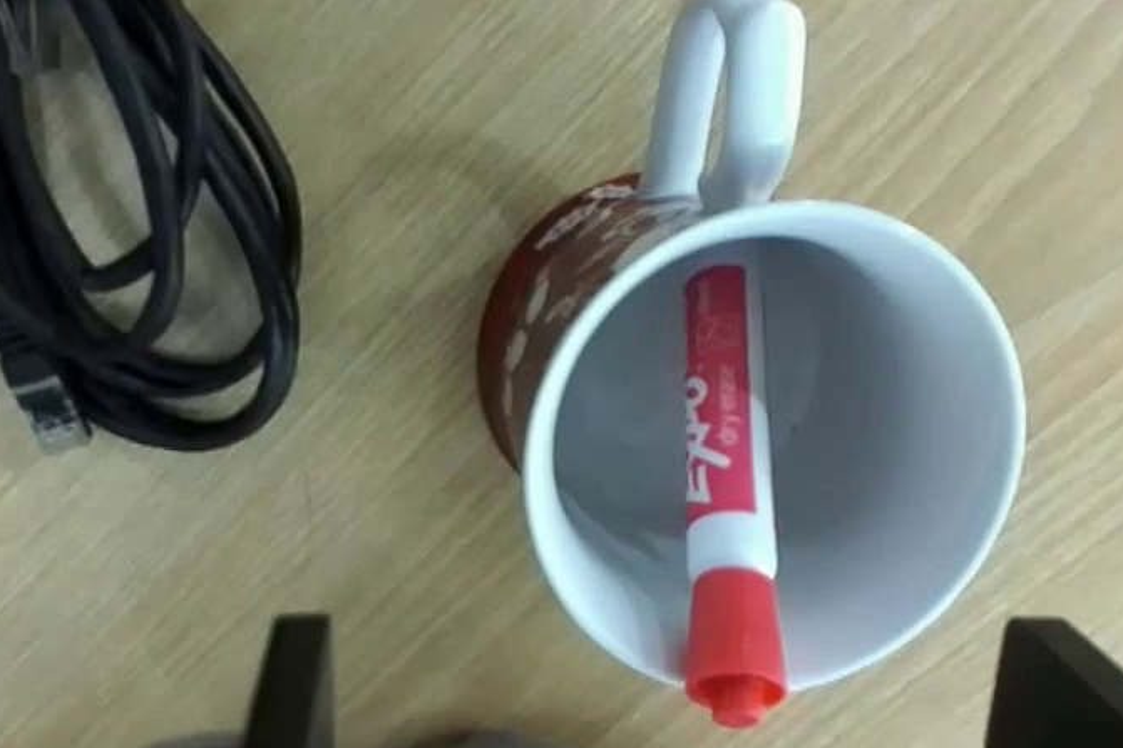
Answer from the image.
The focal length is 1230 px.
Suppose the image is rotated 180 degrees. Which of the cup or the white handle would end up nearer the top edge?

The cup.

If this image were a map with north pointing down, which of the cup or the white handle would lie further north?

The cup.

